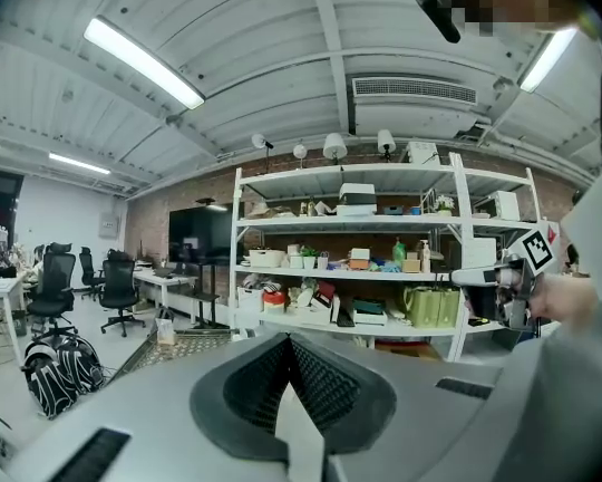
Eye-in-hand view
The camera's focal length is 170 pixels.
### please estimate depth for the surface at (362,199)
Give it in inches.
51.9 in.

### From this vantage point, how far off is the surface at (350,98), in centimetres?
151.8 cm.

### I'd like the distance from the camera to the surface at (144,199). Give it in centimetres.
316.3 cm.

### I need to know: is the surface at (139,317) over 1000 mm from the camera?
Yes.

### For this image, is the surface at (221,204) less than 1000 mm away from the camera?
No.

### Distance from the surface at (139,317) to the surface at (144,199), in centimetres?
290.8 cm.

